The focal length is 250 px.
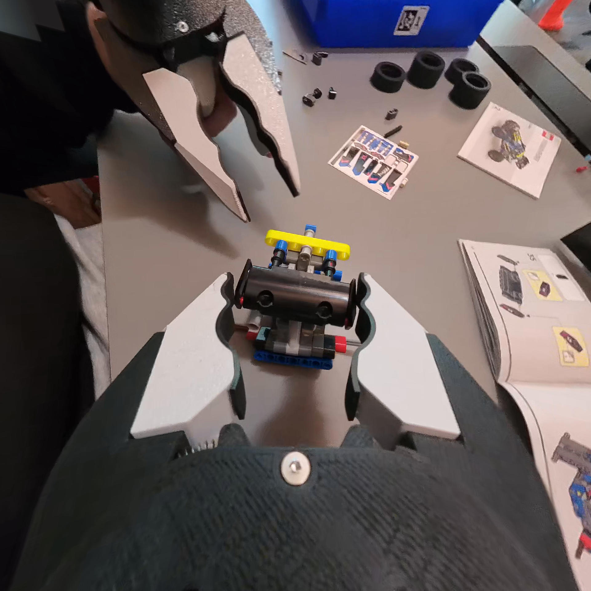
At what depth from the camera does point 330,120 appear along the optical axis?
30.0cm

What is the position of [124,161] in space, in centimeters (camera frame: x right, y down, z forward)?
(-16.6, -13.0, 24.1)

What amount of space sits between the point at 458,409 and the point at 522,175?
37.5cm

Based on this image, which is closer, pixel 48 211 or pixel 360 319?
pixel 360 319

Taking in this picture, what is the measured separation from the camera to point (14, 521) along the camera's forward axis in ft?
0.439

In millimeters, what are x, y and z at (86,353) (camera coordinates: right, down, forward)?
(-171, 48, 203)

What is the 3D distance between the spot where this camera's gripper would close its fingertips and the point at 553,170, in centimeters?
39.1

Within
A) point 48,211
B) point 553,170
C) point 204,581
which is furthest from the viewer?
point 553,170

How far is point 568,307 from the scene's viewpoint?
0.726 ft

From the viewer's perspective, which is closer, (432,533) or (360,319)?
(432,533)

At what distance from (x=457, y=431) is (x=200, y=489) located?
0.192ft

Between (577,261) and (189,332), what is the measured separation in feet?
1.255

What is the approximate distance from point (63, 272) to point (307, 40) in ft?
1.432

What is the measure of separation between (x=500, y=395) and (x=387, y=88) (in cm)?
38.1

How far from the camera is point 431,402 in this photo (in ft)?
0.218

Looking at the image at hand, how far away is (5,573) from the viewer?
12.8cm

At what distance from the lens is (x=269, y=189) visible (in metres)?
0.250

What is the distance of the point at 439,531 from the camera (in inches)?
1.65

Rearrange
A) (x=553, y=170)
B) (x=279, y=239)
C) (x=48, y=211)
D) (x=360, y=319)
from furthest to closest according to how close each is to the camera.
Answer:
(x=553, y=170), (x=48, y=211), (x=279, y=239), (x=360, y=319)

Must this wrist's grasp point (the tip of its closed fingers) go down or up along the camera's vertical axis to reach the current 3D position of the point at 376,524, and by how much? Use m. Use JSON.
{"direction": "down", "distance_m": 0.054}

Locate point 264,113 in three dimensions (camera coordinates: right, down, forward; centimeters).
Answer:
(-2.1, -12.4, 17.0)

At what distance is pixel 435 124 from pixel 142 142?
0.351 meters

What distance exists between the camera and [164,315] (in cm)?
19.1

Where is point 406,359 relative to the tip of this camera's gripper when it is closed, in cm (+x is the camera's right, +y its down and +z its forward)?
(3.5, 3.5, -7.4)

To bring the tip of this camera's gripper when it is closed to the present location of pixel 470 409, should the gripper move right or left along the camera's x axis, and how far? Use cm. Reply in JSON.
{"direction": "right", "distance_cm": 4.6}

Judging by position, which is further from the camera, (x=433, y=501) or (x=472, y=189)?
(x=472, y=189)

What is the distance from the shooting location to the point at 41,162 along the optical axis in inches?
10.13
